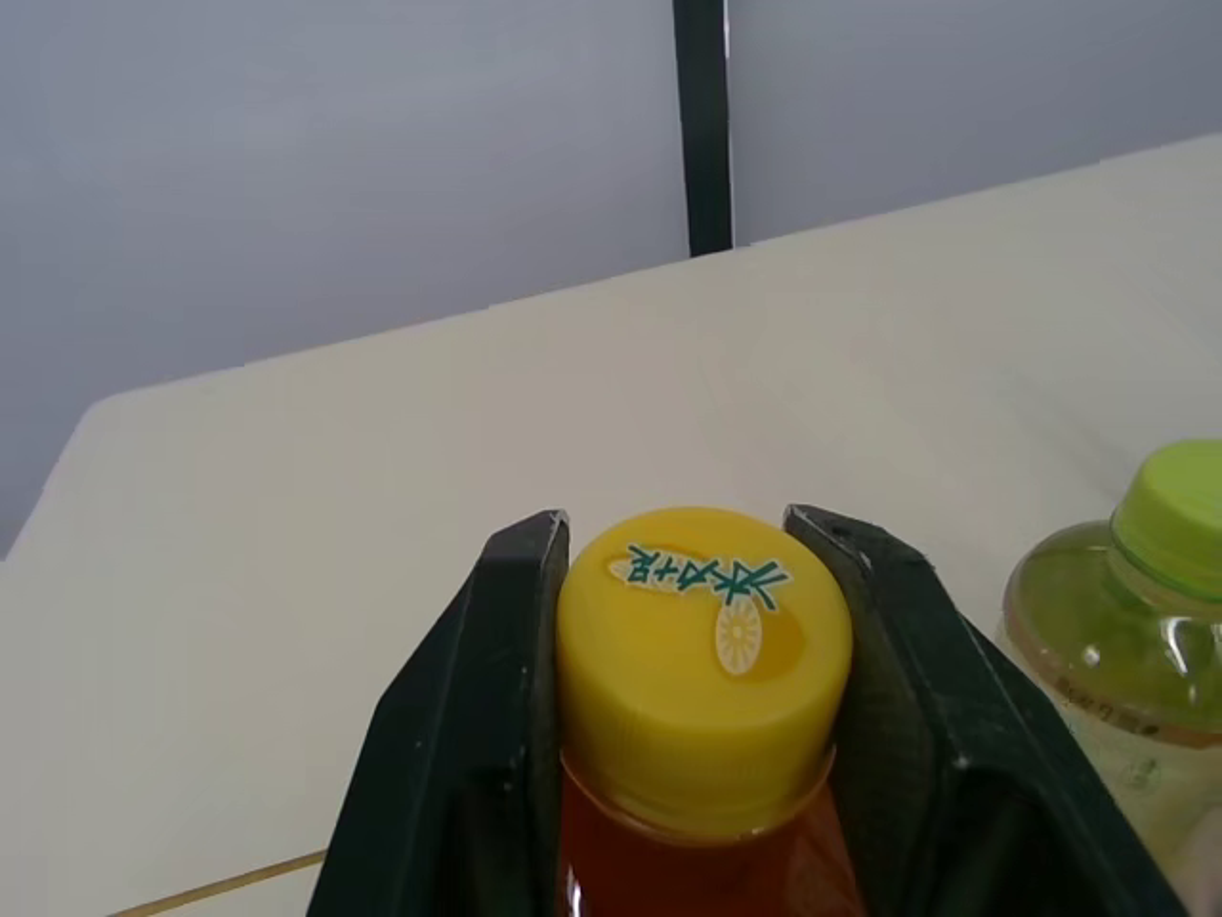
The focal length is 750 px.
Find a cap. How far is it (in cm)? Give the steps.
Pixel: (1169, 514)
Edge pixels: (1166, 447), (1166, 579)
Span in the image = 579 - 447 = 132 px
Real span ≈ 2.5 cm
Distance = focal length × real span / span in the image = 750 × 2.5 / 132 = 14.2 cm
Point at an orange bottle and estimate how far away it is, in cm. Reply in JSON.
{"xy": [707, 639], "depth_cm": 7.3}
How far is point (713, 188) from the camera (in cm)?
71.2
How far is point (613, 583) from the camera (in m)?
0.080
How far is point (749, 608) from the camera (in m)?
0.076
